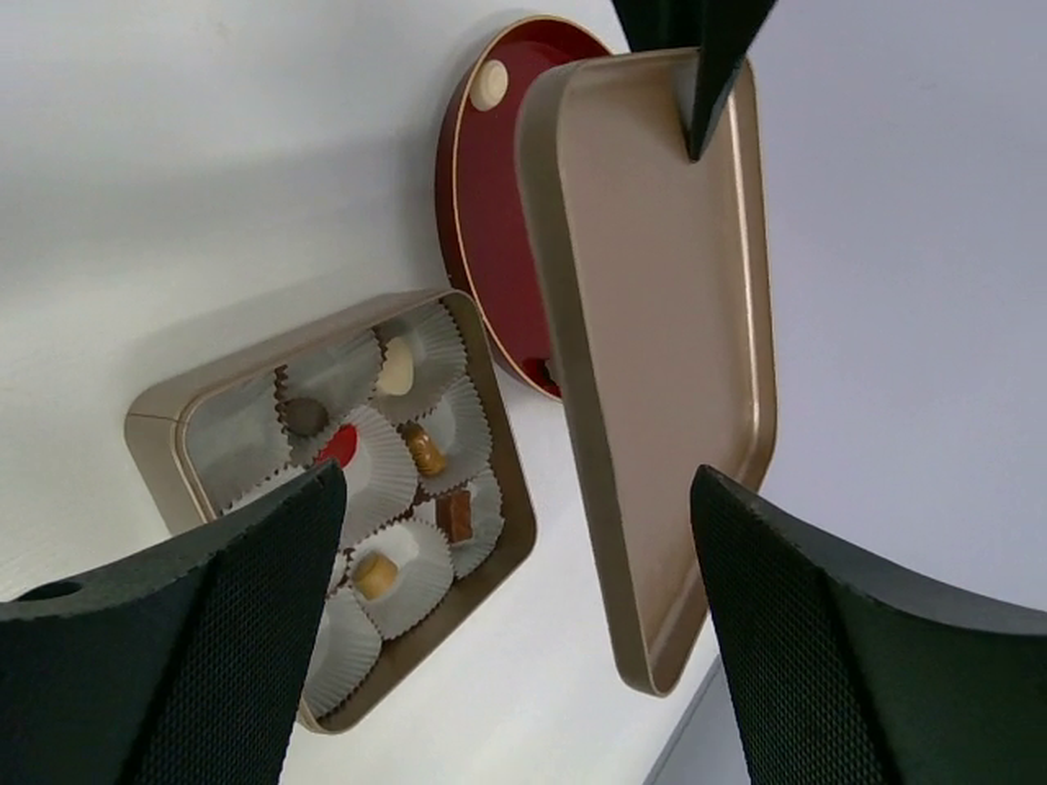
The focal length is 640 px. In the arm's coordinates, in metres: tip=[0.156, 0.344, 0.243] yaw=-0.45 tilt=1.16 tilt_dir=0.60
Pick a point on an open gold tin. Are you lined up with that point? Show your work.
Open gold tin: pixel (156, 434)
Where the gripper would land, going straight down: (159, 442)
Gap right in the image: about -0.015 m
Gap up in the image: about 0.005 m
Image right, in the arm's axes = (cos(yaw), sin(yaw)) = (cos(-0.45), sin(-0.45)) = (0.900, -0.435)
Image up, in the arm's axes = (-sin(yaw), cos(yaw)) = (0.435, 0.900)
Move = gap right * image right + gap up * image up = -0.015 * (0.900, -0.435) + 0.005 * (0.435, 0.900) = (-0.011, 0.011) m
New position = tip + move = (0.156, 0.344) + (-0.011, 0.011) = (0.145, 0.355) m
Length of the move = sqrt((-0.011)^2 + 0.011^2) = 0.016 m
Lined up (within 0.02 m)? 0.016 < 0.02, so yes
